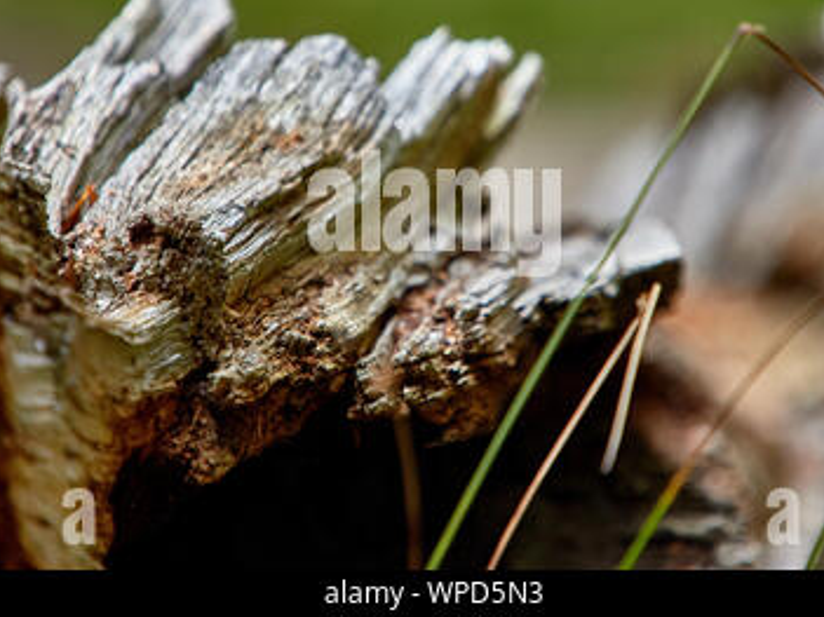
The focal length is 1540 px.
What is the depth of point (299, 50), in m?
0.30
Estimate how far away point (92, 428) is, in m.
0.24
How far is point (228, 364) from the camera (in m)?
0.26
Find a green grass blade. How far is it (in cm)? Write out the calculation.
Pixel: (573, 306)
Opposite edges: (428, 568), (738, 29)
Apparent span = √((738 − 428)² + (568 − 29)²) = 622 px
Actual span ≈ 10.2 cm
Depth = focal length × actual span / apparent span = 1540 × 10.2 / 622 = 25.3 cm
